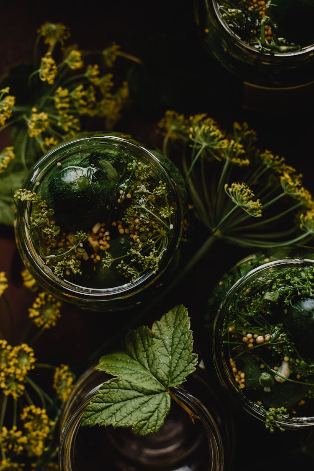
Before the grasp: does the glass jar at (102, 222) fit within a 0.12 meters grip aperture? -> Yes
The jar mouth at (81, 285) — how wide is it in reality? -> I'd estimate 8.4 centimeters.
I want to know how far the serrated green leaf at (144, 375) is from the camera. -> Its depth is about 35.4 centimeters.
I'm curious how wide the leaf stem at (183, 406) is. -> About 0.2 centimeters, judging by the image.
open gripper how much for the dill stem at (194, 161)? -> Around 0.2 centimeters across.
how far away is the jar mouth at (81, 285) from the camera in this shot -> I'd say 35.7 centimeters.
